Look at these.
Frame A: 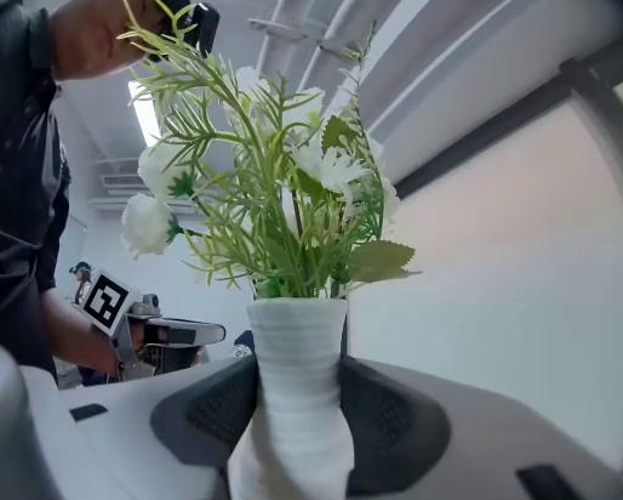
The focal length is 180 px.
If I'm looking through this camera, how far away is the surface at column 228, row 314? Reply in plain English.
Roughly 251.6 centimetres from the viewpoint.
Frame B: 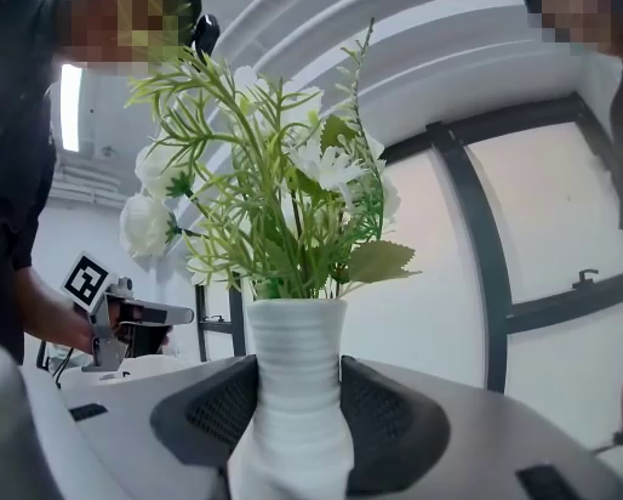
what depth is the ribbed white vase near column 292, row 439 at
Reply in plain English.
Roughly 7.5 centimetres.
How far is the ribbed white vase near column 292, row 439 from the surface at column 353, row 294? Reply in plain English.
Roughly 87.8 centimetres in a straight line.
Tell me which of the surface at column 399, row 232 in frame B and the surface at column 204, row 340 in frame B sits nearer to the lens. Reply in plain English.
The surface at column 399, row 232 in frame B, it seems.
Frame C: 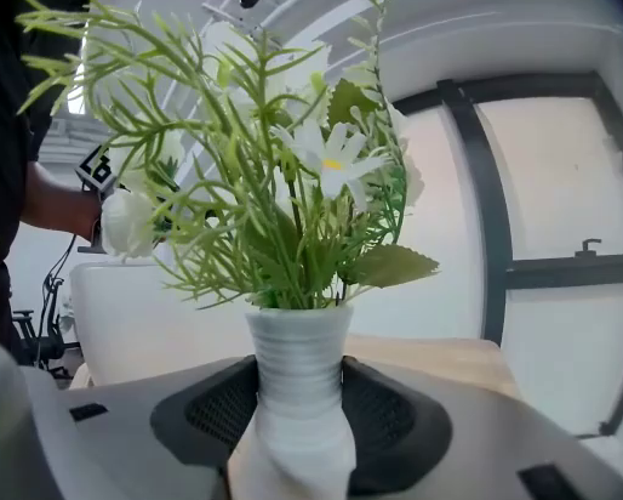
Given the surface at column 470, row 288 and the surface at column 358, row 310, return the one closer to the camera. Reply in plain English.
The surface at column 470, row 288, by the look of it.
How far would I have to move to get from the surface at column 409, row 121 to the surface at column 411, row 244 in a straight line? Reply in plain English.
Looks like 62.7 centimetres.
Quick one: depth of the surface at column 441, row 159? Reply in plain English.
71.3 centimetres from the camera.
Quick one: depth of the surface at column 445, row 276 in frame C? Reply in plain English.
It's 69.1 centimetres away.
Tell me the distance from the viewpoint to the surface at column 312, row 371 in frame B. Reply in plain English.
It's 8.8 centimetres away.
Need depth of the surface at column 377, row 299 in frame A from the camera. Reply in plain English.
Roughly 107.3 centimetres.
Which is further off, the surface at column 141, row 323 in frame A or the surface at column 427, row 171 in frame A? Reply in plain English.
I'd go with the surface at column 427, row 171 in frame A.
